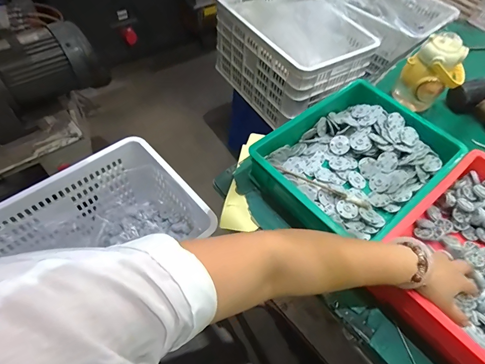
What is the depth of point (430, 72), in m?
0.655
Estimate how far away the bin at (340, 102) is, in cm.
62.2
